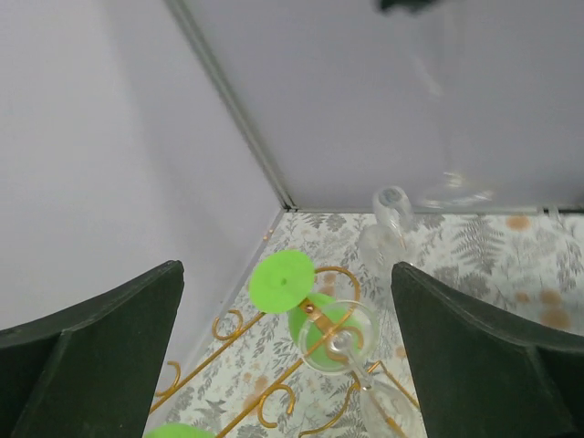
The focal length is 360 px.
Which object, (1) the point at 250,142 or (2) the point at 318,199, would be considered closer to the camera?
(1) the point at 250,142

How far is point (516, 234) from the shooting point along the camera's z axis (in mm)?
681

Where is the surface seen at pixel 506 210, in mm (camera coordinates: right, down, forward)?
(444, -28, 735)

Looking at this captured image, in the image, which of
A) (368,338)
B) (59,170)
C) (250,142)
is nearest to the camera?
(368,338)

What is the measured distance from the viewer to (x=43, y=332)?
0.075 meters

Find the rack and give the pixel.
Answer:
(265, 395)

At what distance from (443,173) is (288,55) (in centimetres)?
42.7

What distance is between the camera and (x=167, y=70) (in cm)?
74.1

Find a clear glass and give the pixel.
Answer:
[339,338]

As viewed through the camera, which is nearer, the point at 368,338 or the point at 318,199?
the point at 368,338

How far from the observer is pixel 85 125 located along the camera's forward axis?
606 mm

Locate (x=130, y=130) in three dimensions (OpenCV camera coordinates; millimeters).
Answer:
(-314, -178, 674)

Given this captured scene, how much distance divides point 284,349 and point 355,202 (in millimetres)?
455

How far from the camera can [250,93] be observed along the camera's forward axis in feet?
2.788

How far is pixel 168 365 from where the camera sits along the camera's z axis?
75.5cm

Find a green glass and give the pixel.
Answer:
[283, 283]

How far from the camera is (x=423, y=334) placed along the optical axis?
4.54 inches

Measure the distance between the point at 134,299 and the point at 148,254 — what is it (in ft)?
2.153

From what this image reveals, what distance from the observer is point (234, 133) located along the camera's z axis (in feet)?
2.996

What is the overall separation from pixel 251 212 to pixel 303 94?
0.343 m
